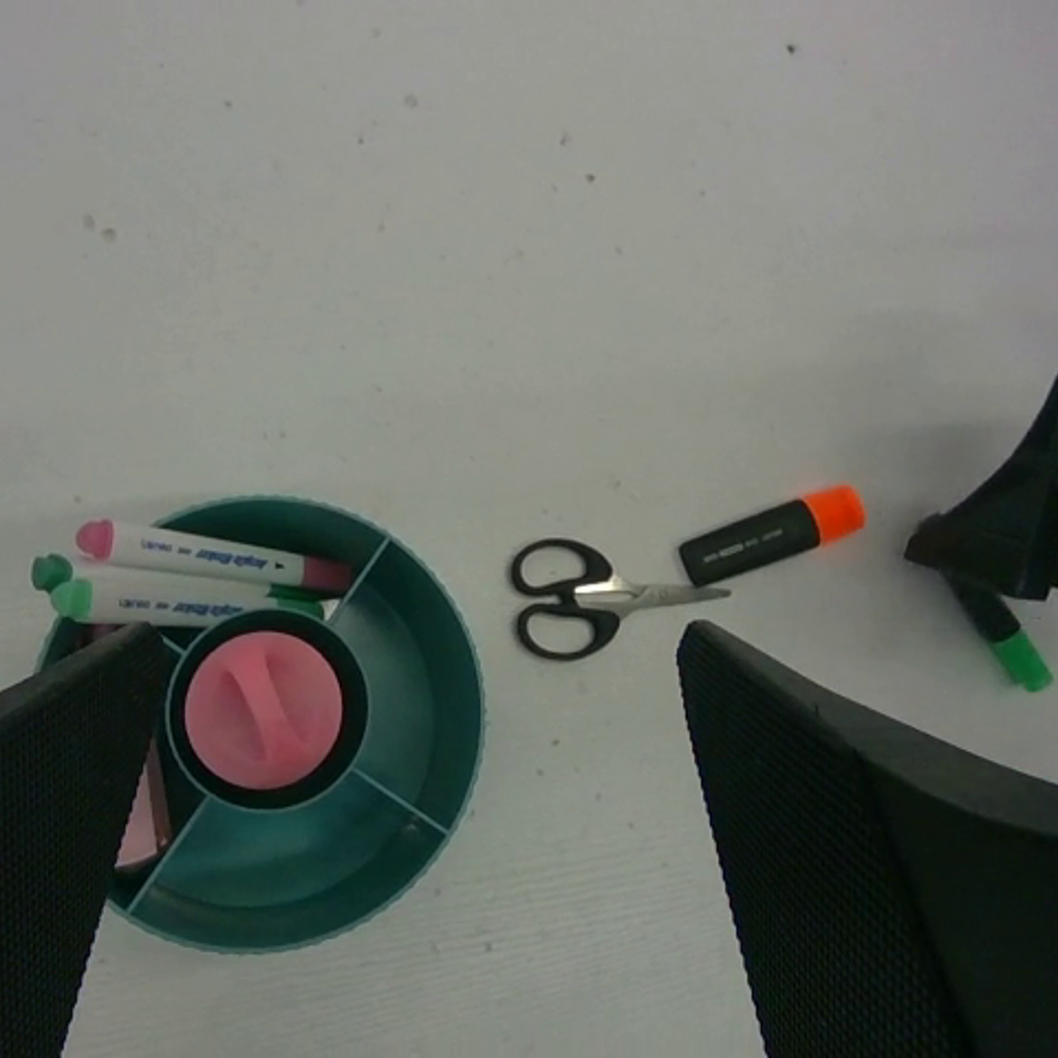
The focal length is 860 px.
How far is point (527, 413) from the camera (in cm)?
43.9
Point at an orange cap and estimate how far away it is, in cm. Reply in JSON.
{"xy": [838, 512], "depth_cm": 44.9}
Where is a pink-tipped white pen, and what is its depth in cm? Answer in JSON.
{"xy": [128, 545], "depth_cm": 26.9}
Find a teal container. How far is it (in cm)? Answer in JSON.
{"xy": [252, 876], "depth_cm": 33.6}
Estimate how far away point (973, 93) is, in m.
0.58
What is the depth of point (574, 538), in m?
0.43
